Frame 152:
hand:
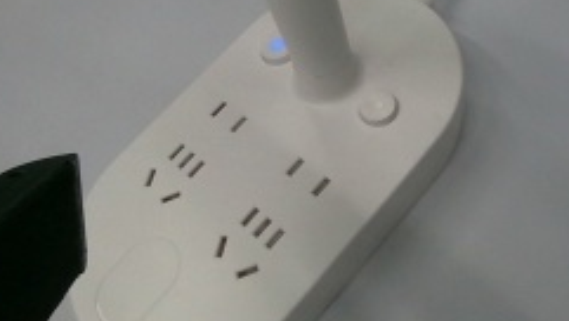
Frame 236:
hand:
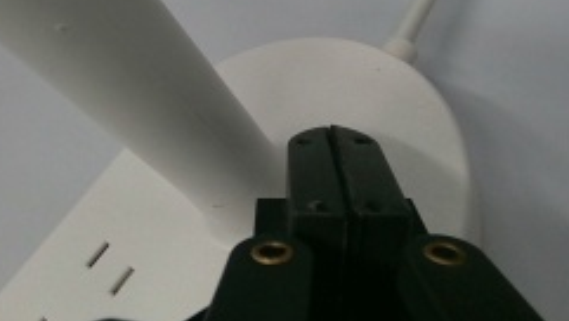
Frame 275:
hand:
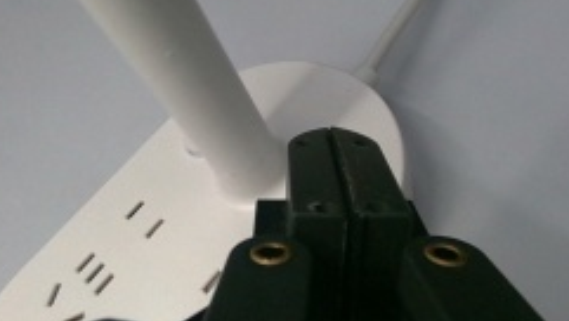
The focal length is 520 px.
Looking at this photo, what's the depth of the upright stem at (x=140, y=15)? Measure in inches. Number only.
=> 4.3
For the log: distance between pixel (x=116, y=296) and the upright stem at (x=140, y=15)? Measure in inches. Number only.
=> 4.0
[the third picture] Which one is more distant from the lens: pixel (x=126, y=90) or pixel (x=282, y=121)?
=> pixel (x=126, y=90)
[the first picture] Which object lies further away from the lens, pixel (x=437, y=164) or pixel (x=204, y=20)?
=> pixel (x=204, y=20)
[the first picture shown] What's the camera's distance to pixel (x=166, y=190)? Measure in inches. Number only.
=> 7.8
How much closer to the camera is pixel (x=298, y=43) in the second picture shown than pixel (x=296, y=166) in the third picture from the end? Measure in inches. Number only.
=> 1.6
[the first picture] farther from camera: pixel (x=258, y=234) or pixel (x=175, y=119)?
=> pixel (x=175, y=119)
